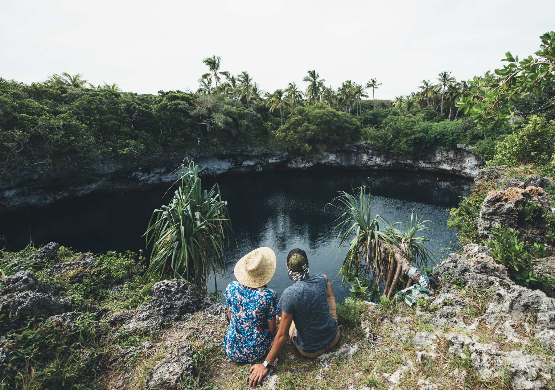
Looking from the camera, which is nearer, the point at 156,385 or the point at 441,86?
the point at 156,385

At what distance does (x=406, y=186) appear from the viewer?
2417 cm

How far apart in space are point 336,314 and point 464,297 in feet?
5.69

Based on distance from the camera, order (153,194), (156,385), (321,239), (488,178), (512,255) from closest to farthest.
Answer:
(156,385), (512,255), (488,178), (321,239), (153,194)

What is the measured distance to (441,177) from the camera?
26922mm

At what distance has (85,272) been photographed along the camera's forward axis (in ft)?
15.0

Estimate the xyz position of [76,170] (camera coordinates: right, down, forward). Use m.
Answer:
(-14.67, -1.78, 18.88)

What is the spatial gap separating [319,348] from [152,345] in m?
1.95

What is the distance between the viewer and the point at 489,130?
2388 cm

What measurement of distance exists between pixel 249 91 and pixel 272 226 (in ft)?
64.5

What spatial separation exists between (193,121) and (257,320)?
24.6 metres

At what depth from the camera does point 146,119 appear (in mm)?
22812

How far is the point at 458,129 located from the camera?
24828 millimetres

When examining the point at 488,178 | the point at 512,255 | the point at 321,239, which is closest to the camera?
the point at 512,255

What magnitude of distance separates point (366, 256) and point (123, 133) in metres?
22.7

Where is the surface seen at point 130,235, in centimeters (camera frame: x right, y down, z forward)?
(-849, 233, 1491)

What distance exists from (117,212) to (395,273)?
1978cm

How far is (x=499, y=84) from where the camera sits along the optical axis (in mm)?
3332

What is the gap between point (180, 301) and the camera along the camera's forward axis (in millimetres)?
3787

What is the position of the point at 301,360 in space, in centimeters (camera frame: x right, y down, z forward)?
(26, 183, 286)

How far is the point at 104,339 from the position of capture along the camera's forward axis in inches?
120

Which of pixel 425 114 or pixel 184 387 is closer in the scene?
pixel 184 387

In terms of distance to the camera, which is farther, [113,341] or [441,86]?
[441,86]
